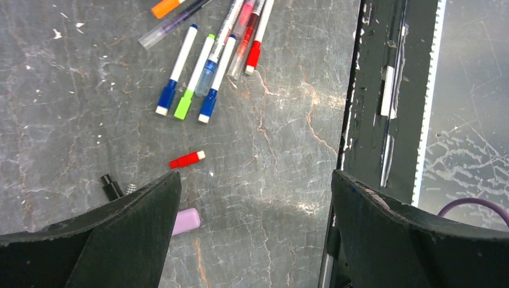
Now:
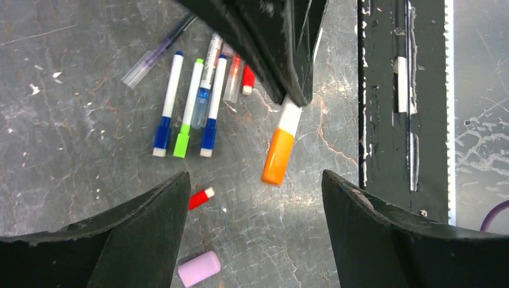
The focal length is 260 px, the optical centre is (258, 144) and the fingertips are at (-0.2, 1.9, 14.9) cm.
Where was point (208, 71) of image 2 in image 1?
[217, 47]
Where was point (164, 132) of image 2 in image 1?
[168, 93]
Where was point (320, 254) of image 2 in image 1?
[291, 229]
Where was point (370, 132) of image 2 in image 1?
[352, 128]
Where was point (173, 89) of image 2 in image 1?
[183, 56]
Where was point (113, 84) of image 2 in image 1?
[129, 43]
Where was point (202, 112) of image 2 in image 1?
[206, 82]
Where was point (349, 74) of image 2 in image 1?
[342, 73]
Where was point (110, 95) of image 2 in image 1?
[125, 52]
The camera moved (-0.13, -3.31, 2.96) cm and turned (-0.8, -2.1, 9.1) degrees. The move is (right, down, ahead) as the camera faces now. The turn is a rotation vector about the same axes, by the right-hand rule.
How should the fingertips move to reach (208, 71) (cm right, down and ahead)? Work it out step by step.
Same point in image 1: (217, 47)
Lens distortion: small
Without the rotation = (217, 47) rotated by (0.8, 2.1, -9.1) degrees = (211, 50)
Parallax in y = 50 - 71 = -21 px
Pixels from centre = 50 - 144 = -94 px
Depth = (focal length * move down - pixels from centre * move ahead) / parallax = (260 * (-3.31) - (-94) * 2.96) / (-21) = (-860.6 - (-278.24)) / (-21) = -582.36 / (-21) = 27.7 cm
Right of the camera = (x - centre x) * depth / focal length = (208 - 258) * 27.7 / 260 = -5.3 cm
Down from the camera = (y - centre y) * depth / focal length = (71 - 144) * 27.7 / 260 = -7.8 cm
From the fingertips = (right, down, depth) - fingertips = (-5.3, -7.8, 27.7) - (-0.2, 1.9, 14.9) = (-5.1, -9.7, 12.8) cm
Would closing now pinch that exact spot? no
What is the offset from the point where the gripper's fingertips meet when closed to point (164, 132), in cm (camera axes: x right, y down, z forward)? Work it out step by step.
Same point in image 1: (168, 93)
Lens distortion: small
Without the rotation = (168, 93) rotated by (0.8, 2.1, -9.1) degrees = (171, 104)
Parallax in y = 104 - 132 = -28 px
Pixels from centre = 104 - 144 = -40 px
Depth = (focal length * move down - pixels from centre * move ahead) / parallax = (260 * (-3.31) - (-40) * 2.96) / (-28) = (-860.6 - (-118.4)) / (-28) = -742.2 / (-28) = 26.5 cm
Right of the camera = (x - centre x) * depth / focal length = (164 - 258) * 26.5 / 260 = -9.6 cm
Down from the camera = (y - centre y) * depth / focal length = (132 - 144) * 26.5 / 260 = -1.2 cm
From the fingertips = (right, down, depth) - fingertips = (-9.6, -1.2, 26.5) - (-0.2, 1.9, 14.9) = (-9.4, -3.1, 11.6) cm
Would closing now pinch that exact spot? no
